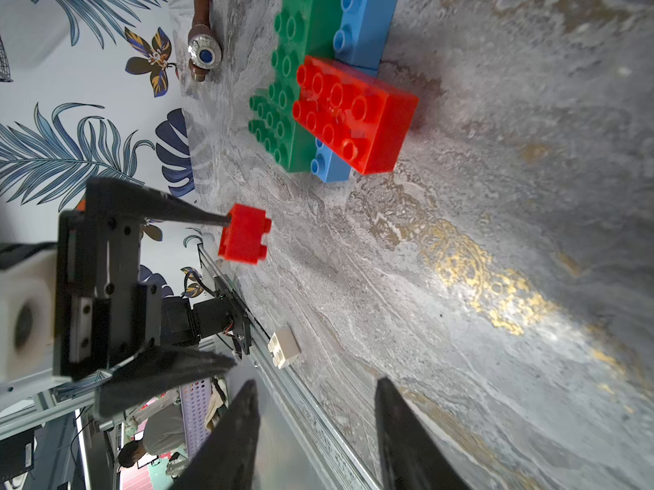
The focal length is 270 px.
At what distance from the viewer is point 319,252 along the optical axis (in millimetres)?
234

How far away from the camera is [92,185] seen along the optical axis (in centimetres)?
17.9

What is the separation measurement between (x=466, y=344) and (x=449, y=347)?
10mm

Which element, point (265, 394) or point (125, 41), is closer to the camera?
point (265, 394)

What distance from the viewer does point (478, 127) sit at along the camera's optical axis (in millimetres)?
115

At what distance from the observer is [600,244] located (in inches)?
3.62

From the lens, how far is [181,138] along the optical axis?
67.7 cm

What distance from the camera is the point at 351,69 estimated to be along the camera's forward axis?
0.438ft

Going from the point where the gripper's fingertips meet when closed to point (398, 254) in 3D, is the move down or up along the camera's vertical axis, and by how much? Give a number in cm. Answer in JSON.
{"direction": "up", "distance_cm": 4.4}

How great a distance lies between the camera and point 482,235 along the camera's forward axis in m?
0.122

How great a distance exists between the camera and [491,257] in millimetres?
120

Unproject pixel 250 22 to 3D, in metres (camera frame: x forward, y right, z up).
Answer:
(0.261, -0.074, 0.202)

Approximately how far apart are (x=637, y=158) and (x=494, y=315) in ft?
0.228

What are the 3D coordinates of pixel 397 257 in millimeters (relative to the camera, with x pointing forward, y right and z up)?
(164, 41, -6)

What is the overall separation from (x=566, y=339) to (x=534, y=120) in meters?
0.076

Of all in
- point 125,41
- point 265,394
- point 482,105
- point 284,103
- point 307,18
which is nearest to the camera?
point 482,105

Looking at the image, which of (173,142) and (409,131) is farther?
(173,142)

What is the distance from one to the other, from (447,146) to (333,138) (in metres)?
0.053

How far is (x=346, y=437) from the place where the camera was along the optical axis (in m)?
0.255

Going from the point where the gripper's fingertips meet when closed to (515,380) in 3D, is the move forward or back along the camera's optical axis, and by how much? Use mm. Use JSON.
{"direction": "forward", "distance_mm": 26}

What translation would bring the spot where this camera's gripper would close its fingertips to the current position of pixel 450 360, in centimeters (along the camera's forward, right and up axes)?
(5.1, 6.7, -0.7)

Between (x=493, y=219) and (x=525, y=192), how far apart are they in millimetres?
15

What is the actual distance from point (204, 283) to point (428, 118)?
0.763 metres

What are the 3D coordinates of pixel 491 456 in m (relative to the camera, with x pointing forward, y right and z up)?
(0.138, 0.080, -0.096)

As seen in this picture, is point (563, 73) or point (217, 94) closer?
point (563, 73)

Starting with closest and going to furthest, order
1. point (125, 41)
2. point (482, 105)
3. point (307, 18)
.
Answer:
point (482, 105), point (307, 18), point (125, 41)

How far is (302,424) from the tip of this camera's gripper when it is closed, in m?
0.286
